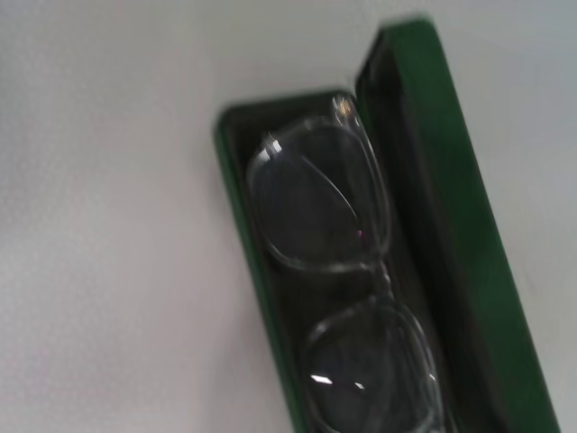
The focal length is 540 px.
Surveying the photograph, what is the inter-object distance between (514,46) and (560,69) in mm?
31

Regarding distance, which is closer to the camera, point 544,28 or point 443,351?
point 443,351

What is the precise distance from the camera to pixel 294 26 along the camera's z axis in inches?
10.27

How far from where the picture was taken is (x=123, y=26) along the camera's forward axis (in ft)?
0.776

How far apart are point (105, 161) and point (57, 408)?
0.317ft

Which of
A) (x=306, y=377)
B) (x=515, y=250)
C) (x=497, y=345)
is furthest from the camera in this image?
(x=515, y=250)

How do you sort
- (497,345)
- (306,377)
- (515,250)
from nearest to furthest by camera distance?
(497,345), (306,377), (515,250)

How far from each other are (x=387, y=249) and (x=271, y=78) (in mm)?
96

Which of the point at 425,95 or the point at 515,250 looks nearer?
the point at 425,95

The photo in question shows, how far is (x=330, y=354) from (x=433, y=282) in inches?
2.05

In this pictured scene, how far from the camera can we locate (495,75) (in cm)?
29.0

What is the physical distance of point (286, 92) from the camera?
0.254 metres

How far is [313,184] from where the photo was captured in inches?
9.02

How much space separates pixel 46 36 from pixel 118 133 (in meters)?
0.048

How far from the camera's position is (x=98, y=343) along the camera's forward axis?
21.4cm

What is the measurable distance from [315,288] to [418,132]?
81mm

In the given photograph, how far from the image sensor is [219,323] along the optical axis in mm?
229

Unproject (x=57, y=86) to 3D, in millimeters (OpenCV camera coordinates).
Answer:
(-97, -54, 225)

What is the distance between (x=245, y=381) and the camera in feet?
0.750

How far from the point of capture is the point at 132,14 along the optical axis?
0.783ft

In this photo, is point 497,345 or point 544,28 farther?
point 544,28

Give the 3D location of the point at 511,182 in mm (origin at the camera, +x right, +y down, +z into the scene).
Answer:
(111, -18, 282)

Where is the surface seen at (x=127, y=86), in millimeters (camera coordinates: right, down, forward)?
(-71, -56, 233)
